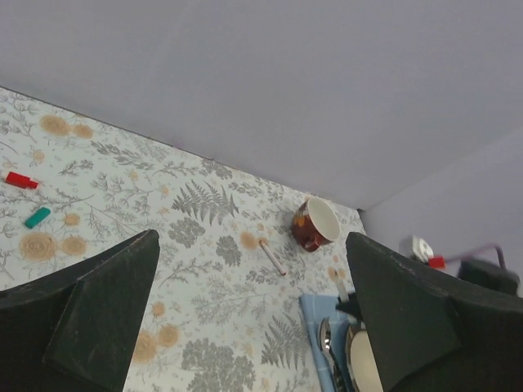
Is the green-capped marker positioned to the left or right of the gripper in this frame?
A. right
B. left
B.
Does the TCP fall short of the green-capped marker after 0.23 m along its heading?
A. No
B. Yes
A.
